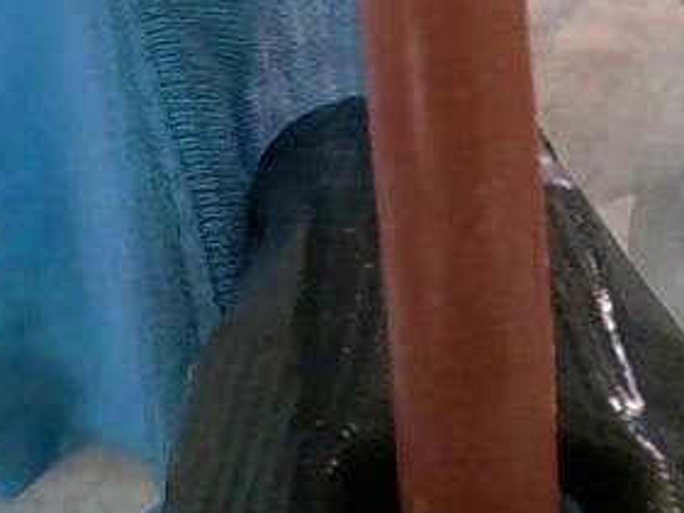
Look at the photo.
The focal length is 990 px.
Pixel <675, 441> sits 6.3 centimeters from the camera.
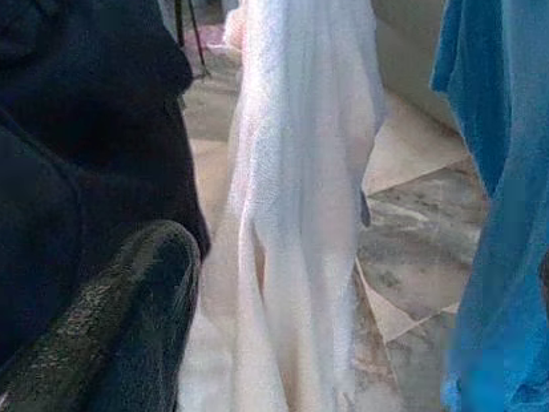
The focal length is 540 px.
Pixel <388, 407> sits 77.0 centimeters from the camera.
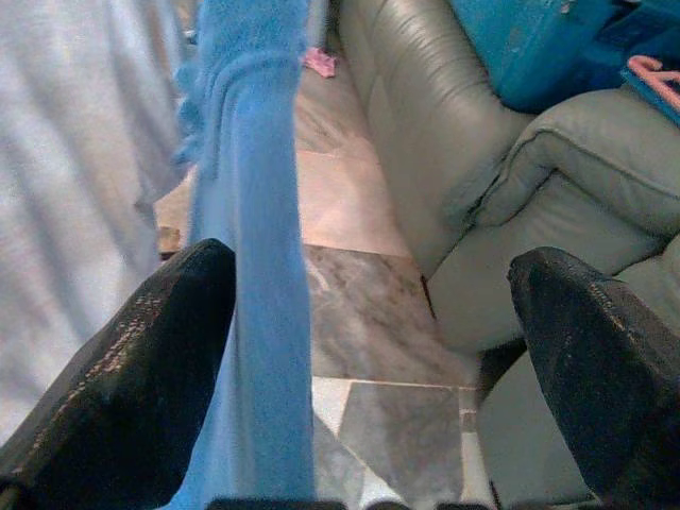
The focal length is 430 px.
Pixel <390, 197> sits 109.1 centimeters from the camera.
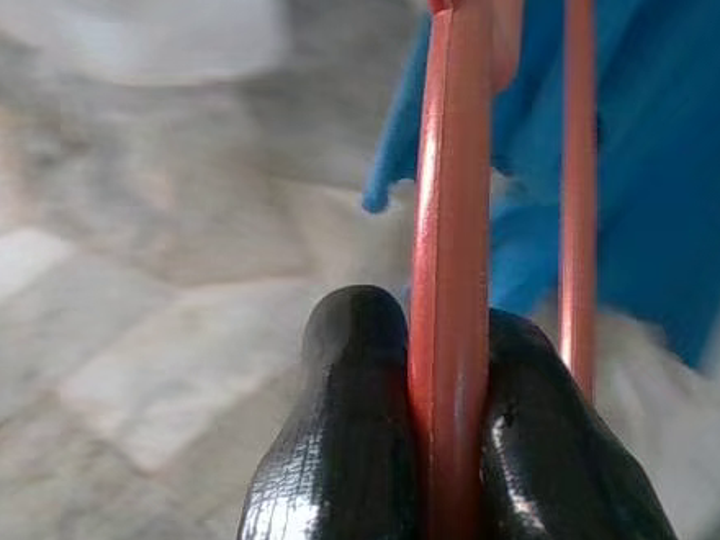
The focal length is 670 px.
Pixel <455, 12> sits 8.6 centimeters from the camera.
